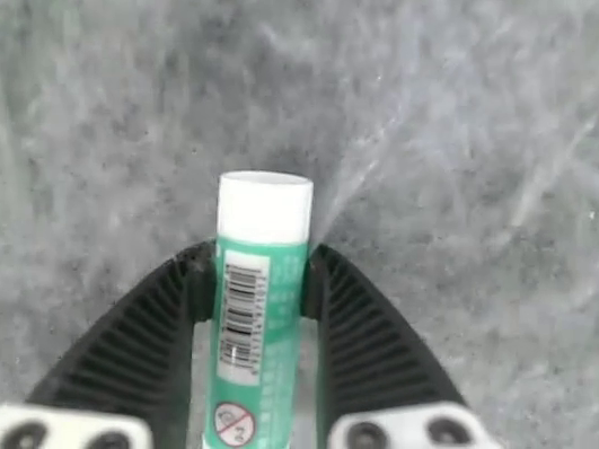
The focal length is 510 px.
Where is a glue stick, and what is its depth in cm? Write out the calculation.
Position in the image: (263, 207)
Opposite edges: (215, 308), (299, 314)
Size in the image = sqrt((299 - 215)^2 + (314 - 308)^2) = 84 px
True size: about 1.9 cm
Depth = focal length * true size / size in the image = 510 * 1.9 / 84 = 11.5 cm
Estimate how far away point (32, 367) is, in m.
0.14
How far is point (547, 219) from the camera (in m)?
0.14
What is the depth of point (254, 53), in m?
0.12
